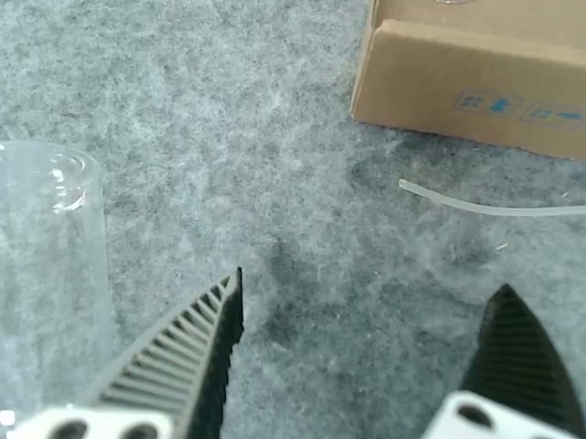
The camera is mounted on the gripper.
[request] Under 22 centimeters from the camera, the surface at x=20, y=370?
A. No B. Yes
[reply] B
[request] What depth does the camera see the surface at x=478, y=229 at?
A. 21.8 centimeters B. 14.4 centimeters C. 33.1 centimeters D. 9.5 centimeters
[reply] B
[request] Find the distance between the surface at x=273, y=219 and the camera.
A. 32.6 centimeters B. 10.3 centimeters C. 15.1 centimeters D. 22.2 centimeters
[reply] C
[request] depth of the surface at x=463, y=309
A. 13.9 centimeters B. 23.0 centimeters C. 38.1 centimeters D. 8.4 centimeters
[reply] A
